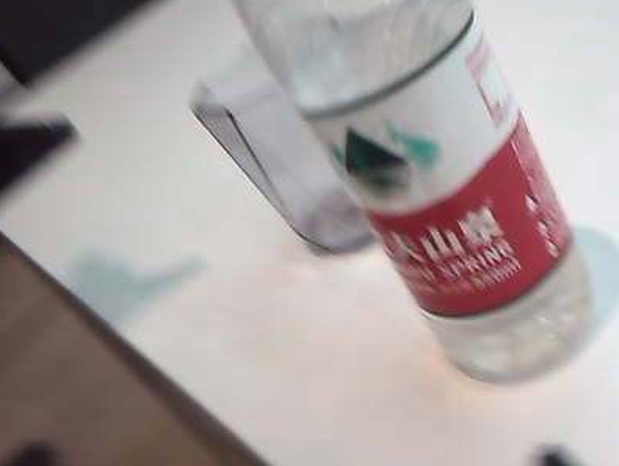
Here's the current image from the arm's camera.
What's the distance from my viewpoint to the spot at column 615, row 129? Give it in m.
Approximately 0.335 m.
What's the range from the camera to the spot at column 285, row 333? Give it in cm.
Approximately 34.4 cm.
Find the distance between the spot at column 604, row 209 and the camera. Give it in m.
Approximately 0.299 m.
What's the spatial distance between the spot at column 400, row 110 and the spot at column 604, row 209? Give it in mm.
Approximately 148 mm.
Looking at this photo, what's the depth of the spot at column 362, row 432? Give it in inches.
Approximately 10.9 in.
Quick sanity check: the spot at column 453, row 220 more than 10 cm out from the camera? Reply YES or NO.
YES.
